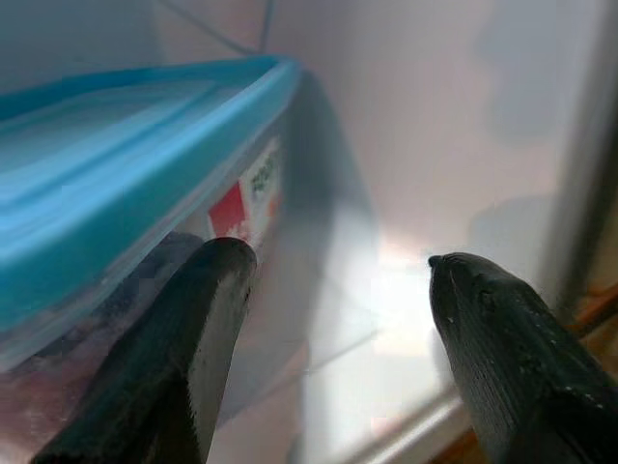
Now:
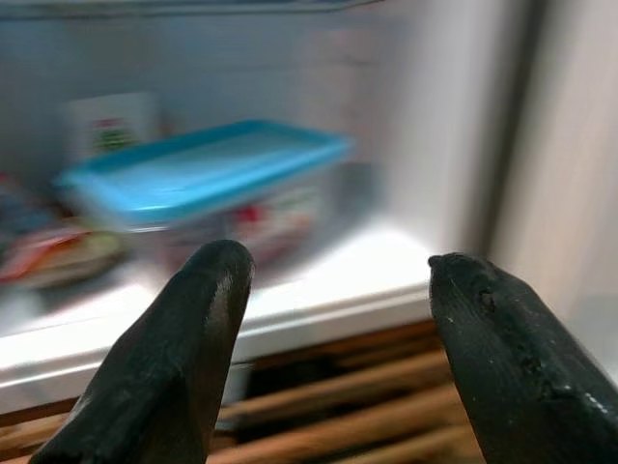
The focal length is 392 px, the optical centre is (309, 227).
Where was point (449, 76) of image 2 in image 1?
out of view
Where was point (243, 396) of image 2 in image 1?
out of view
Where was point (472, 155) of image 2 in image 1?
out of view
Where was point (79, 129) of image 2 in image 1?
out of view
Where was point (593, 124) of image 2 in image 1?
out of view
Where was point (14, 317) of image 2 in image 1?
out of view
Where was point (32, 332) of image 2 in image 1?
out of view
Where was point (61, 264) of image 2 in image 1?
out of view
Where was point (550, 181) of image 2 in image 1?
out of view
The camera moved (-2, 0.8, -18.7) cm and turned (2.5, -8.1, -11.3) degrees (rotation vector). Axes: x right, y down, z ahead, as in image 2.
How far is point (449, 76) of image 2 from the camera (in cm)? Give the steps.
Same point in image 1: out of view, so can't triangulate
Depth ≈ 24.2 cm
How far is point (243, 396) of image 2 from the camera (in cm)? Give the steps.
Same point in image 1: out of view, so can't triangulate
Depth ≈ 24.4 cm
